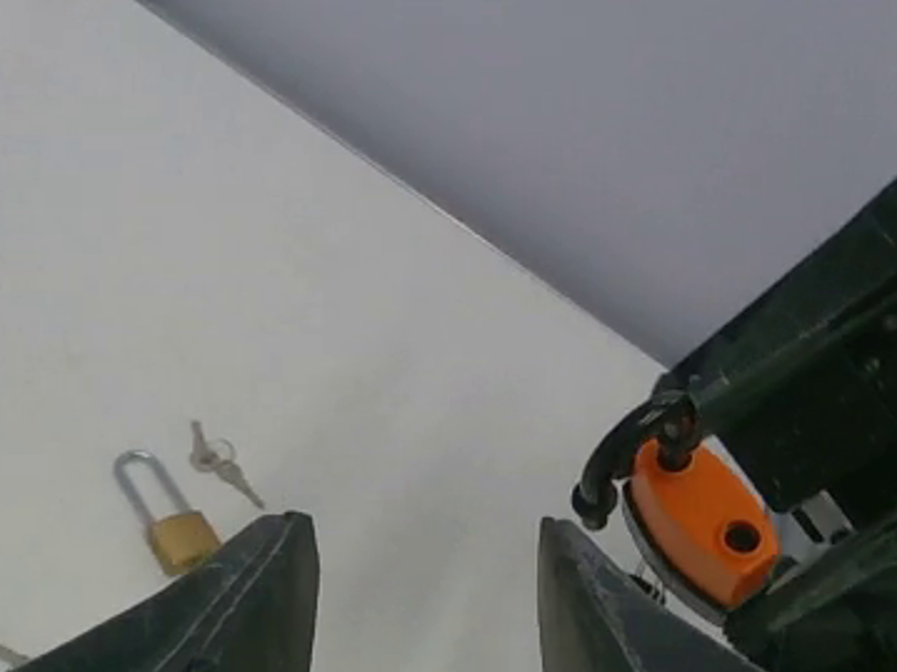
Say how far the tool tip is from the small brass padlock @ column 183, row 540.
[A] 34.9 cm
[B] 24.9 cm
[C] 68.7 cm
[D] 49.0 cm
A
